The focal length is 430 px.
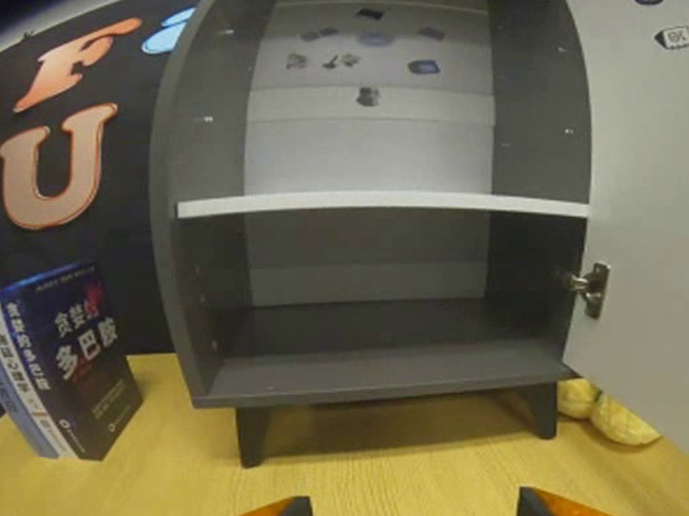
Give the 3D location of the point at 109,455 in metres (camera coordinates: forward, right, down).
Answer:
(0.426, -0.310, 0.253)

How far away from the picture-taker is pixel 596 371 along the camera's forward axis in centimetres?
40.2

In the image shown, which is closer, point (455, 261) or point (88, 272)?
point (88, 272)

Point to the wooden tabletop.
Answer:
(402, 486)

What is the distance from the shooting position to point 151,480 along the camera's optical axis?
0.388 meters

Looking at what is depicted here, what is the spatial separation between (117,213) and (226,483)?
23.20 inches

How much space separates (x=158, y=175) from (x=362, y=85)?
416 millimetres

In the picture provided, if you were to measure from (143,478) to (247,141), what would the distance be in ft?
1.785

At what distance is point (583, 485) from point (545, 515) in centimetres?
34.8

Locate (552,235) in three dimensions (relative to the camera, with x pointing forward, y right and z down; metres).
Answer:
(0.505, 0.260, -0.044)

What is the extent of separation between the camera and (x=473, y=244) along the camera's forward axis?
72.5cm

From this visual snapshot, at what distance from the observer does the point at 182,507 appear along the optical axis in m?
0.346

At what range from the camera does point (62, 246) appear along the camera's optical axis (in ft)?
2.355

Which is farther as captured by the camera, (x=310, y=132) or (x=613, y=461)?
(x=310, y=132)

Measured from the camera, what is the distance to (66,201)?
69.5 cm

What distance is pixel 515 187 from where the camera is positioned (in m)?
0.589

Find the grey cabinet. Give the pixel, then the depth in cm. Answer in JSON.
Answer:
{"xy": [374, 199], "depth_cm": 38.2}

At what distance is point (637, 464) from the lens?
34.6 centimetres
